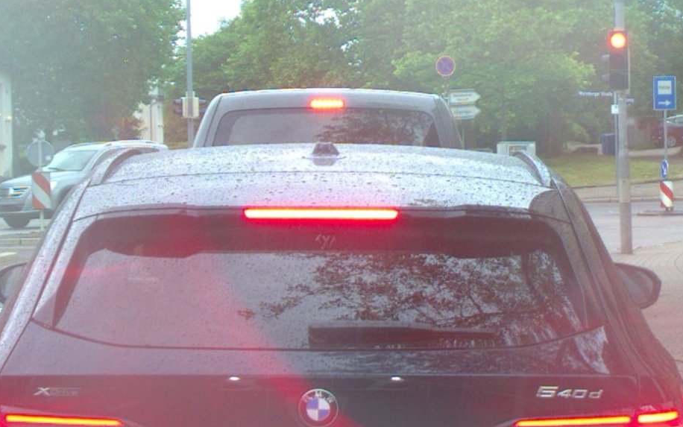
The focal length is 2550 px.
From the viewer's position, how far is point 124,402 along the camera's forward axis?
209 inches

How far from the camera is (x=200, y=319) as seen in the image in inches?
211

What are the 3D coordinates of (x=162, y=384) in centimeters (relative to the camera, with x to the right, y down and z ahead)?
(-38, 36, 538)

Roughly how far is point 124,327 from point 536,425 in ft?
2.88

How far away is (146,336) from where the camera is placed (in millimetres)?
5345

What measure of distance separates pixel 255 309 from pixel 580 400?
71cm

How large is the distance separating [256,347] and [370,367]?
0.24 metres

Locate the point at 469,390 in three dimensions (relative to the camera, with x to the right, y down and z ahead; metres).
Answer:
(0.27, 0.37, 5.33)

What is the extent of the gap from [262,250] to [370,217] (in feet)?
0.79

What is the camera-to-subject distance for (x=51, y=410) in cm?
534

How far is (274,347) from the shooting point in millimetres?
5357

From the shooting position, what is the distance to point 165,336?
5317 mm

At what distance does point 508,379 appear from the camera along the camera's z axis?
5396mm

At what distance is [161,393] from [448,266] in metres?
0.65

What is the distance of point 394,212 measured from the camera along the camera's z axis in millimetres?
5304

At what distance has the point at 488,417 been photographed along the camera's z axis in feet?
17.3

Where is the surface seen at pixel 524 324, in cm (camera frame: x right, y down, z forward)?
(39, 23, 540)

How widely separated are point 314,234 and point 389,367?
454mm
